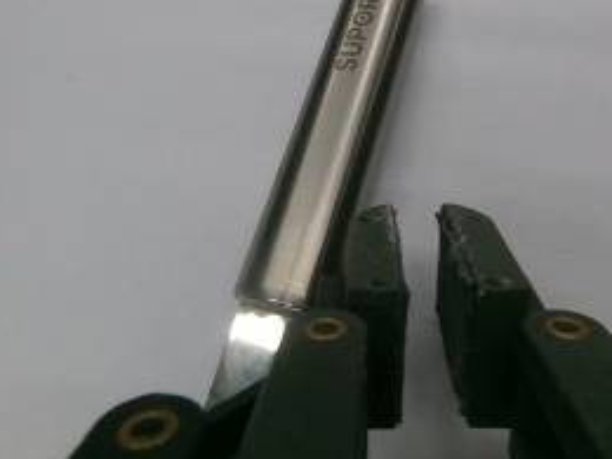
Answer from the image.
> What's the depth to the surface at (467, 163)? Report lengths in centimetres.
~12.1 centimetres
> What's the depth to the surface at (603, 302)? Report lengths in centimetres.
~10.1 centimetres
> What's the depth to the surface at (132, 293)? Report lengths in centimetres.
~13.0 centimetres
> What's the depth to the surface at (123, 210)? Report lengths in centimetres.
~14.0 centimetres
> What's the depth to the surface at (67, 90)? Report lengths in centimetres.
~16.2 centimetres
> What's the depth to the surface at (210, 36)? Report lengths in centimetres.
~15.7 centimetres
